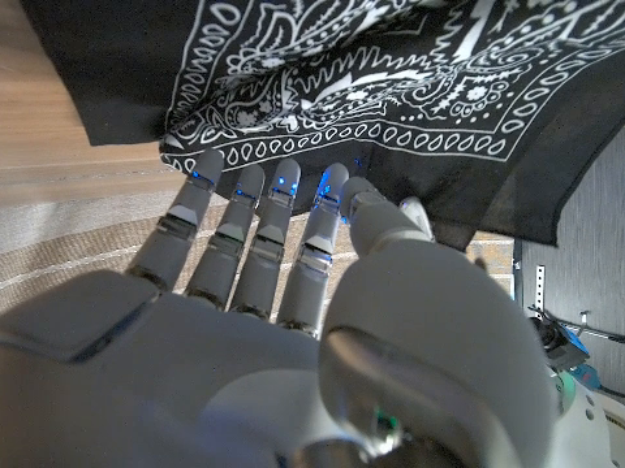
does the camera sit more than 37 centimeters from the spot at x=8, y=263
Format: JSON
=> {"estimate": true}
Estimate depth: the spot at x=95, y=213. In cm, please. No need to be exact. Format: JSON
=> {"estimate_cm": 53}
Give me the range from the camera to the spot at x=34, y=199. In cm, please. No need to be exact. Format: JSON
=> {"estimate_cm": 44}
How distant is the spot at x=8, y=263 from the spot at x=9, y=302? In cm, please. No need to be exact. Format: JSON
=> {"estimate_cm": 7}
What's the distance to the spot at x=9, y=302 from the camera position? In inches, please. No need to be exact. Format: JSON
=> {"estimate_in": 19}
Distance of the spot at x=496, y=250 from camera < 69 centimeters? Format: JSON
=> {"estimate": false}
